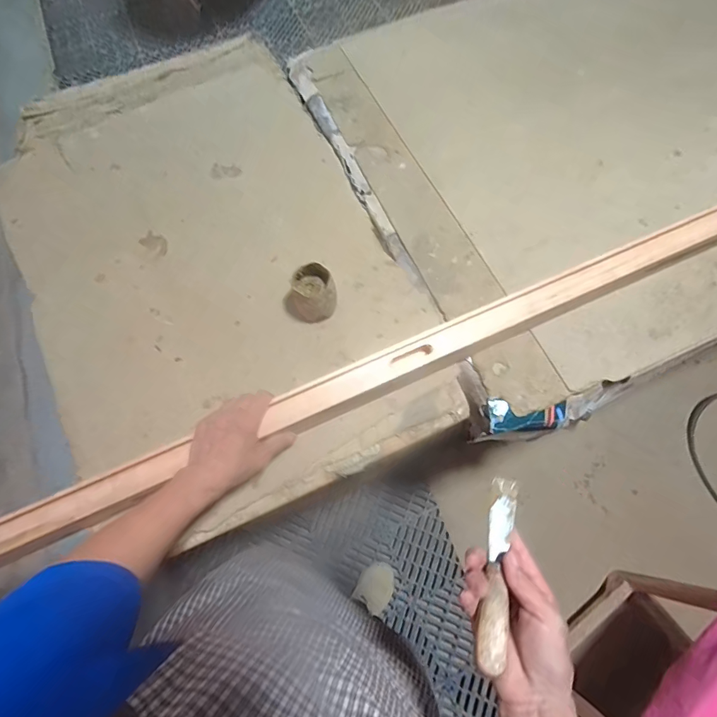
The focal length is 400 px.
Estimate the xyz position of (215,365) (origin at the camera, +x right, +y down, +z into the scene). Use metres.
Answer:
(-0.212, 0.011, 0.600)

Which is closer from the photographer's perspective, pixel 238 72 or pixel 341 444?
pixel 341 444

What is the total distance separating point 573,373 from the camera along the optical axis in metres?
0.57

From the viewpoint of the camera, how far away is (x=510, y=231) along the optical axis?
66.3 cm

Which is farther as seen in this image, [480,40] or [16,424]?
[16,424]

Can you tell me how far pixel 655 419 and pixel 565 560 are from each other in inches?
21.46

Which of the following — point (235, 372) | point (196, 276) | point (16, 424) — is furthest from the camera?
point (16, 424)

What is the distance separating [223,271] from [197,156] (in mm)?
269

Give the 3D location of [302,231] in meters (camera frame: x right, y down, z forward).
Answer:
(-0.094, -0.214, 0.680)

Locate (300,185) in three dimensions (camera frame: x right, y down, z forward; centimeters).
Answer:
(-10.3, -30.7, 71.5)

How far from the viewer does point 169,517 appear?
399mm

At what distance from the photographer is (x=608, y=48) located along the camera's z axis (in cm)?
78.3

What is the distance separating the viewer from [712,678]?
63.8 cm

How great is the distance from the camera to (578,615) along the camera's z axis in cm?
106.9

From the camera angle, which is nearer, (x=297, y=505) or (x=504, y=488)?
(x=504, y=488)

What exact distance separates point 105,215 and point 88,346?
0.26 m

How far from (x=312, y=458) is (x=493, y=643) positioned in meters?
0.29

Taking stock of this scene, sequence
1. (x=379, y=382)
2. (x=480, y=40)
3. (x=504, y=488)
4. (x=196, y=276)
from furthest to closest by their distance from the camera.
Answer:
(x=480, y=40), (x=196, y=276), (x=379, y=382), (x=504, y=488)

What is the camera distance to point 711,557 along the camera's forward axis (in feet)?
3.64

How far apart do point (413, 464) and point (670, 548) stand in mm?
758

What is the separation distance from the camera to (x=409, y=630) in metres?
1.14

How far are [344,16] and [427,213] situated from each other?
226.7 centimetres

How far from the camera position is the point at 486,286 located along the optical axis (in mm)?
621
